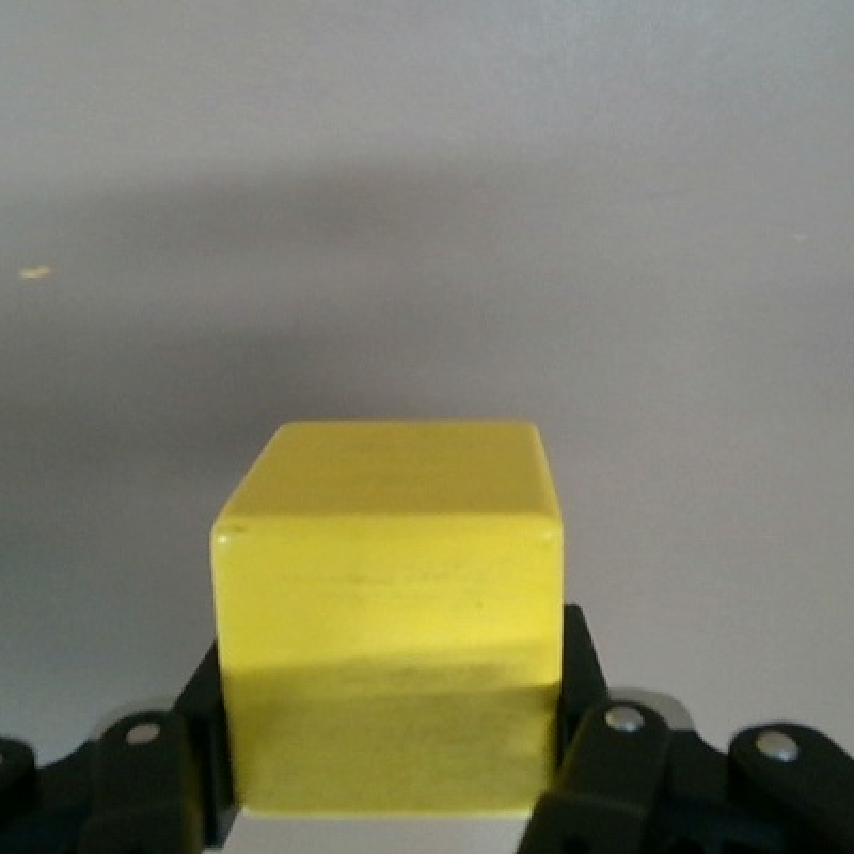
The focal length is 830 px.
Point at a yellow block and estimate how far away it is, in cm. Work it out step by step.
Pixel: (391, 554)
Edge pixels: (216, 618), (560, 618)
Size in pixels = 560 − 216 = 344 px
Actual size ≈ 4.9 cm
Distance from the camera = focal length × actual size / size in pixels = 830 × 4.9 / 344 = 11.8 cm
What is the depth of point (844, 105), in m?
0.307
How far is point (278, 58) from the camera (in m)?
0.307
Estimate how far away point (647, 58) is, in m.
0.304
